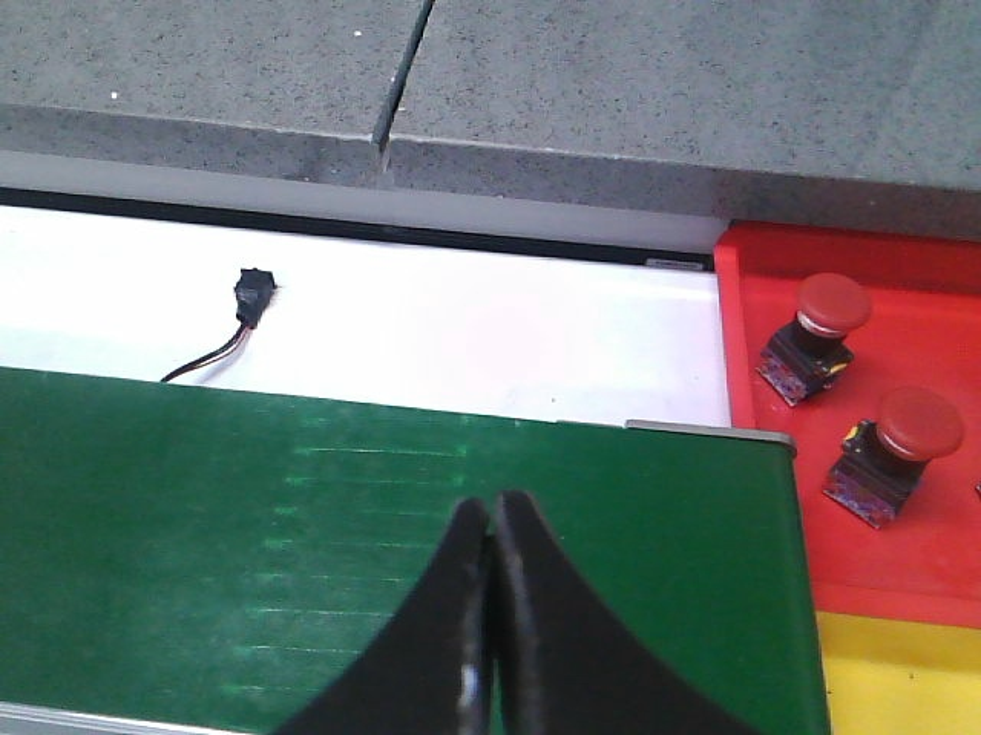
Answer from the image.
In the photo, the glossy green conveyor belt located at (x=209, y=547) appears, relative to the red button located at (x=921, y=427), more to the left.
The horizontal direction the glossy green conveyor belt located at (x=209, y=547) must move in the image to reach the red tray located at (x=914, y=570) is right.
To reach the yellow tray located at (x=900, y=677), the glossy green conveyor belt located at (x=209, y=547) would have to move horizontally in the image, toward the right.
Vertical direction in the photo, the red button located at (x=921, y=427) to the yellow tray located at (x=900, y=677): down.
